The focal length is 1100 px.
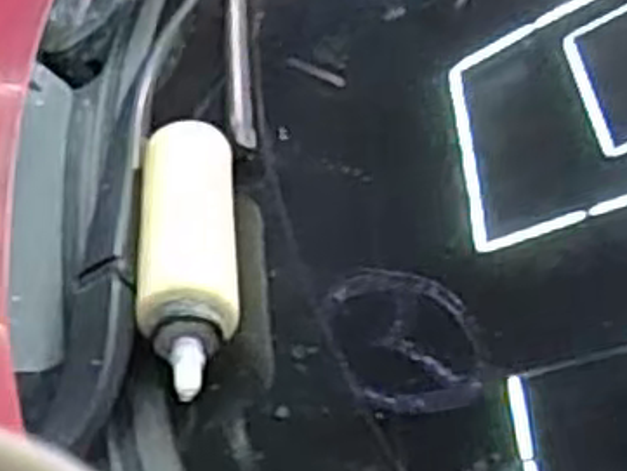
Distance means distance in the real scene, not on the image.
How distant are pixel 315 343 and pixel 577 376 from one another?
569 mm

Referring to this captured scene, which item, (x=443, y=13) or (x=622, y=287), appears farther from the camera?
(x=443, y=13)

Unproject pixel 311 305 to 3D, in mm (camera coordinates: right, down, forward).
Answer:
(-1, 37, 592)

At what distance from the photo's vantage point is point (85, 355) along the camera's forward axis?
1.873ft

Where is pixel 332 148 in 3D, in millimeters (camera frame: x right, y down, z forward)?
(24, -113, 1455)

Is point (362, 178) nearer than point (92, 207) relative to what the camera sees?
No

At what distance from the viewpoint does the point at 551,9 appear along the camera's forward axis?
156.0cm

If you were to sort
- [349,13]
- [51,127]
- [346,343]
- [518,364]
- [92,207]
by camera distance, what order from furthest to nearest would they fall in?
[349,13] → [518,364] → [51,127] → [92,207] → [346,343]

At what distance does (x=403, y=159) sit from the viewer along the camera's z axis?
1.510 metres

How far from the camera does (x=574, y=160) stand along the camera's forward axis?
1.565 m

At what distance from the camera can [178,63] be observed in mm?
1001

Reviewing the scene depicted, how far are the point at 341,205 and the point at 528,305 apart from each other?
15.80 inches

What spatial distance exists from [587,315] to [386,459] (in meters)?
0.639

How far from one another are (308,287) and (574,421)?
53.2 centimetres

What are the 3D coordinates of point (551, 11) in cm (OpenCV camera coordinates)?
(32.2, -30.6, 156.0)

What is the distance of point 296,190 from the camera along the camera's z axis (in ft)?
4.802

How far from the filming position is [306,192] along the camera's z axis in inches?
58.27

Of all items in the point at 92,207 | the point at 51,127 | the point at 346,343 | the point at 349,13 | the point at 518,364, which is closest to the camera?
the point at 346,343

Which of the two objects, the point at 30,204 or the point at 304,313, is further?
the point at 30,204

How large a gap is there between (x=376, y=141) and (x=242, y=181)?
0.792 m

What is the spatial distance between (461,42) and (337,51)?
0.585 feet

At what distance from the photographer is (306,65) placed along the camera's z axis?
4.722 ft

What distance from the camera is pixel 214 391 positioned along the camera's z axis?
58.5 centimetres
